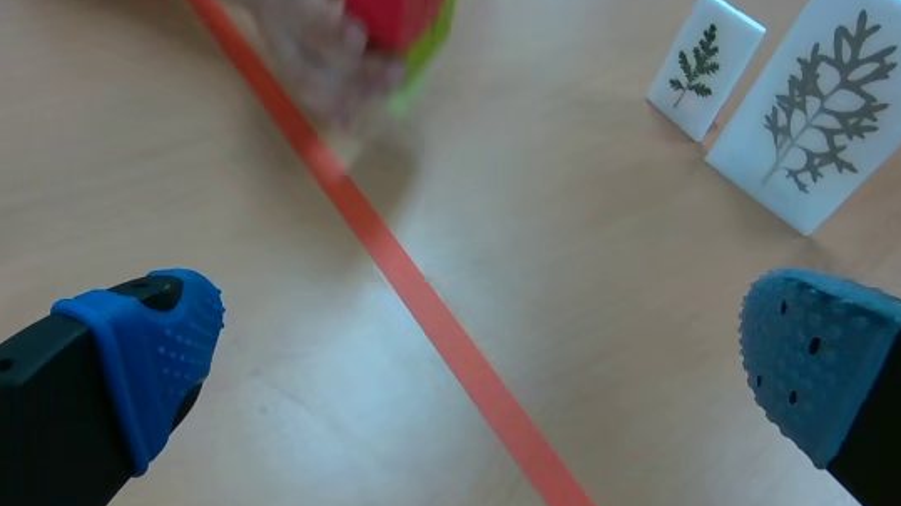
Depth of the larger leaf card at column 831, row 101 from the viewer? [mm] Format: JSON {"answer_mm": 395}
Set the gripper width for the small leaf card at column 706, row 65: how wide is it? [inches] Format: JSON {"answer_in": 2.1}
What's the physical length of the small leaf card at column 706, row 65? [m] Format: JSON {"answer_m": 0.090}
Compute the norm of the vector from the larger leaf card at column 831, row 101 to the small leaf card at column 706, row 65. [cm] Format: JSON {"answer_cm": 9.3}
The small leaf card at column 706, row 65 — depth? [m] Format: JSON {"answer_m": 0.462}
